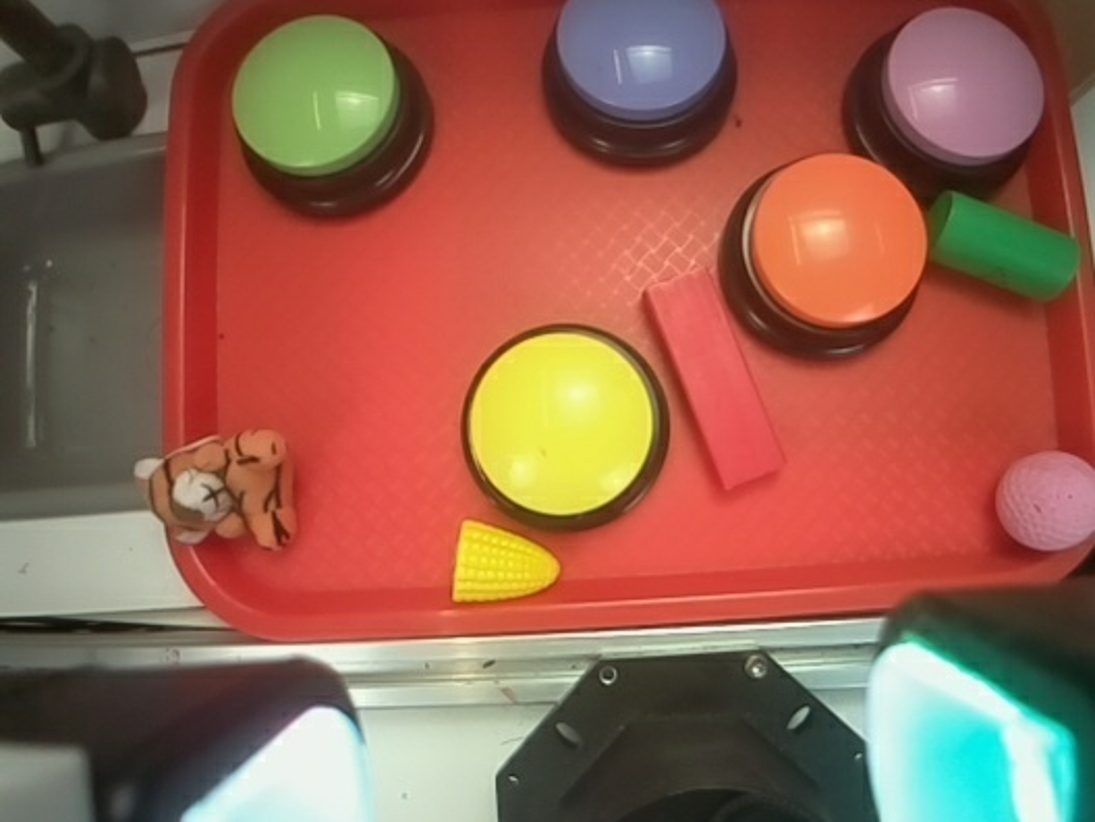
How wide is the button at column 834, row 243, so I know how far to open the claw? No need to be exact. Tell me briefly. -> Maybe 3in.
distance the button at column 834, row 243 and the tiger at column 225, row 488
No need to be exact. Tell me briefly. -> Estimated: 10in.
